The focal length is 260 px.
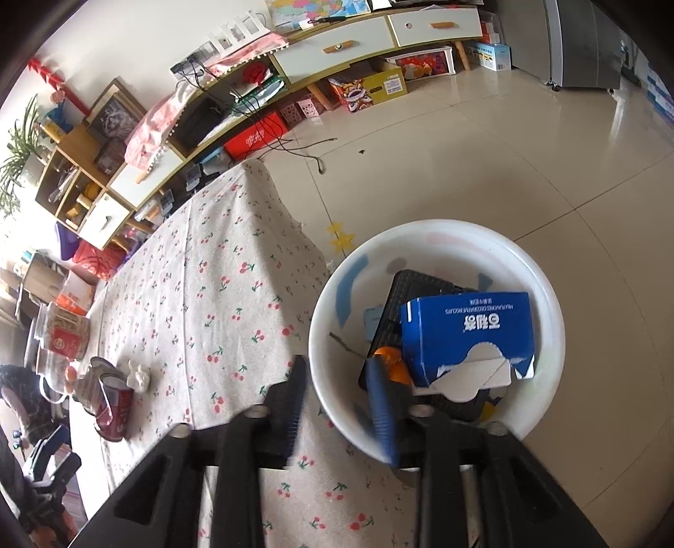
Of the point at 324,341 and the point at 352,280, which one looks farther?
the point at 352,280

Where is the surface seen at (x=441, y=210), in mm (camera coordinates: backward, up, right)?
(-552, 203, 241)

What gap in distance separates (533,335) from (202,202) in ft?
1.383

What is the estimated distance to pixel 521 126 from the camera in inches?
22.29

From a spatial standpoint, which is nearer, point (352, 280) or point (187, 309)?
point (352, 280)

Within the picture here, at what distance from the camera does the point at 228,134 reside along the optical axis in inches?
35.81

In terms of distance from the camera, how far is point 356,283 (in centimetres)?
21.8

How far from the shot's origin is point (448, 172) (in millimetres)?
589

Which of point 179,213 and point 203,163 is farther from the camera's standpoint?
point 203,163

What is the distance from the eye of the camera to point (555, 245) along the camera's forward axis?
0.416 metres

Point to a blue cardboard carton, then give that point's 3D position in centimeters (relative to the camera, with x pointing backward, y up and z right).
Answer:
[468, 332], at (-16.4, -2.5, 9.0)

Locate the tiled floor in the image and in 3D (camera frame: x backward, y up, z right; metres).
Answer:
(526, 139), at (-0.541, 0.491, 0.587)

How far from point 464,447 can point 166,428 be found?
27.0 centimetres

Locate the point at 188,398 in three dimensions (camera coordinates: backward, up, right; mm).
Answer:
(-201, -95, -141)

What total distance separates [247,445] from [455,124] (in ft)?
3.109

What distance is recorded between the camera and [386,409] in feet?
0.258

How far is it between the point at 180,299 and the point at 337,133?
85.9 centimetres

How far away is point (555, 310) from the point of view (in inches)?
5.35

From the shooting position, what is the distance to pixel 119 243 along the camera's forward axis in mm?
1081

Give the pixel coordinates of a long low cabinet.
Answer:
(371, 38)

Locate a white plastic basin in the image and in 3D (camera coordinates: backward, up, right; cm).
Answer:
[434,235], at (-20.5, 5.1, 8.0)
